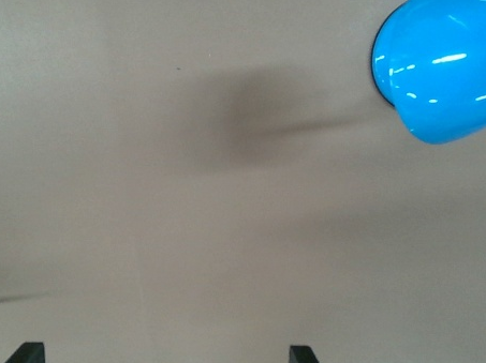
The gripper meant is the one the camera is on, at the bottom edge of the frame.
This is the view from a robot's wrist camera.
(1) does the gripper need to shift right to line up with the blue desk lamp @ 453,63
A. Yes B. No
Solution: A
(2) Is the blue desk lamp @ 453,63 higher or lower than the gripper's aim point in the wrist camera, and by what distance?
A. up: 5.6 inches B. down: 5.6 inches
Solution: A
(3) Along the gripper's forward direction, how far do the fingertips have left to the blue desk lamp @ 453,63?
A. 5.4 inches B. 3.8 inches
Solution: A
